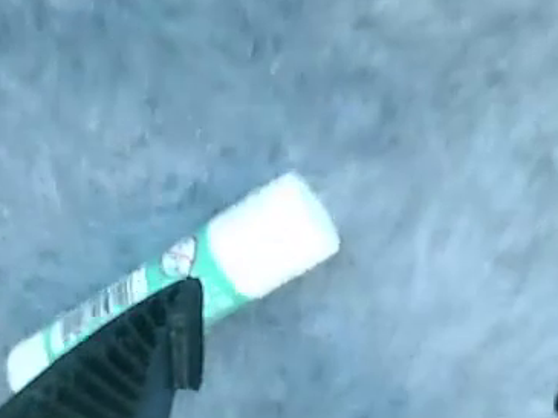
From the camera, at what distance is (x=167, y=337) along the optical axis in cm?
11.5

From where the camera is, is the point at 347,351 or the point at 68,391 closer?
the point at 68,391

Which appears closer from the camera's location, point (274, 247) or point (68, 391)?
point (68, 391)

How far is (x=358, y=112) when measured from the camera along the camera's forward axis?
0.144 m

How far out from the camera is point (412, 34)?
0.448 feet

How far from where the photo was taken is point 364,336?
169mm

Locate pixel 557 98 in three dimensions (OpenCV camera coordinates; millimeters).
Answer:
(57, -23, 142)

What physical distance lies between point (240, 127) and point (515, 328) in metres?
0.082

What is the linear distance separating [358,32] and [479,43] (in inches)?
0.95

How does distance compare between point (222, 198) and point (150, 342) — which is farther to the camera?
point (222, 198)

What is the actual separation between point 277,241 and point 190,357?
0.032 m

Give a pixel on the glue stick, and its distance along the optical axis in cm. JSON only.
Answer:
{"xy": [257, 244], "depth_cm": 14.1}

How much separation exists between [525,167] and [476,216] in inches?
0.58

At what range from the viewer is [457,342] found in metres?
0.170

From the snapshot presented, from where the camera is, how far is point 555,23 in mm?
136

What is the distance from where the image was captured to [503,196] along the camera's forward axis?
0.500ft

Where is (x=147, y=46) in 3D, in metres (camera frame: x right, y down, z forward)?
(-0.027, -0.033, 0.138)

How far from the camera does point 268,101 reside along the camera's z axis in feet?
0.468
